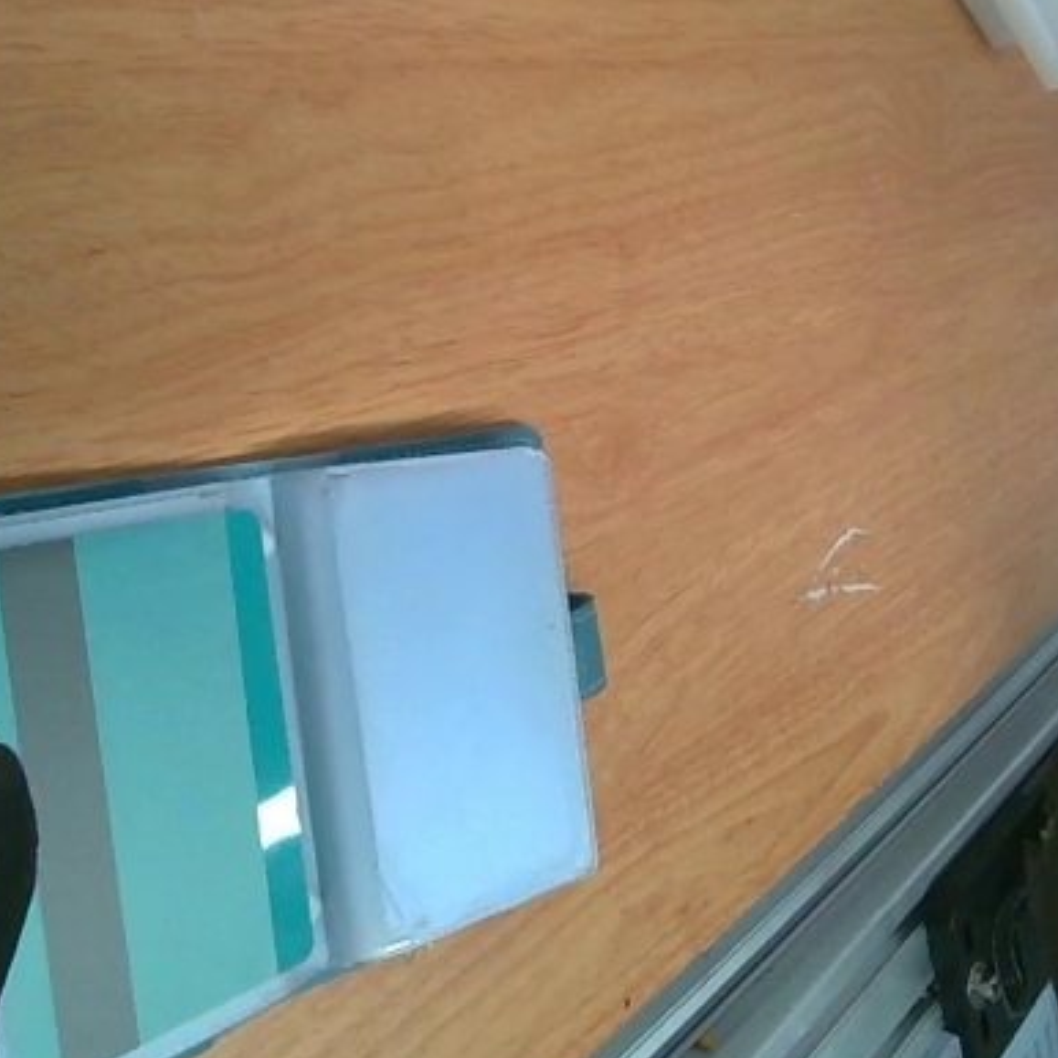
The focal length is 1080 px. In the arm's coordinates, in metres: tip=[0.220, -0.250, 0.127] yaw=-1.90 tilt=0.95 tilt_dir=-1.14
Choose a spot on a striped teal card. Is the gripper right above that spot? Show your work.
Striped teal card: at (121, 642)
Where the gripper would land: (59, 700)
Error right in the picture ≈ 0.008 m
Error up in the picture ≈ 0.009 m
Picture right, in the arm's axes = (cos(yaw), sin(yaw)) = (cos(-1.90), sin(-1.90)) = (-0.323, -0.946)
Picture up, in the arm's axes = (-sin(yaw), cos(yaw)) = (0.946, -0.323)
Move = error right * picture right + error up * picture up = 0.008 * (-0.323, -0.946) + 0.009 * (0.946, -0.323) = (0.006, -0.010) m
Goal = tip + move = (0.220, -0.250) + (0.006, -0.010) = (0.226, -0.260) m
Distance to move = sqrt(0.006^2 + (-0.010)^2) = 0.012 m
Lined up (within 0.02 m)? 0.012 < 0.02, so yes
